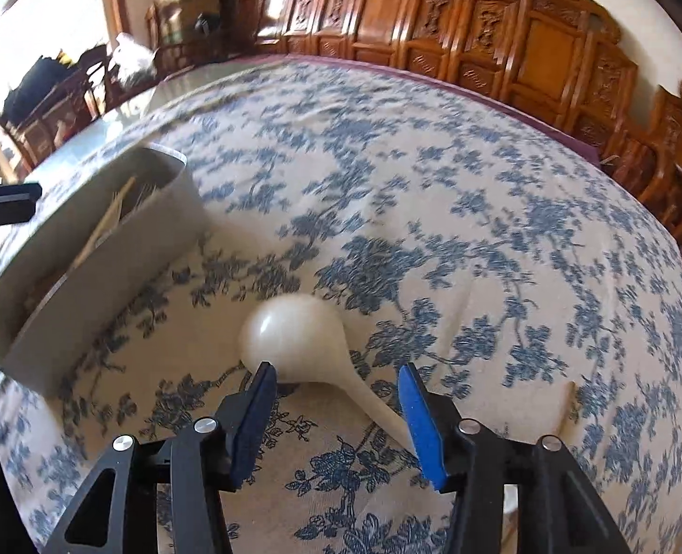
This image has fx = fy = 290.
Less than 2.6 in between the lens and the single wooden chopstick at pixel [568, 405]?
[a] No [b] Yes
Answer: [a]
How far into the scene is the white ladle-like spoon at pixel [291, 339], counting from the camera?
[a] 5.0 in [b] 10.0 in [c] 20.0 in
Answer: [a]
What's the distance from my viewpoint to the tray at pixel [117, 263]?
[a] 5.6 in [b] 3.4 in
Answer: [a]
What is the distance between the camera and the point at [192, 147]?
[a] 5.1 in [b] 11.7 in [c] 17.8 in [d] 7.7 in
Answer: [b]
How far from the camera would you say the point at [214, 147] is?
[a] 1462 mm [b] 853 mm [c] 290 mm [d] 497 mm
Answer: [c]
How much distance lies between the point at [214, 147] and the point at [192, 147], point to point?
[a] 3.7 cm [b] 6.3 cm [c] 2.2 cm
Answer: [a]
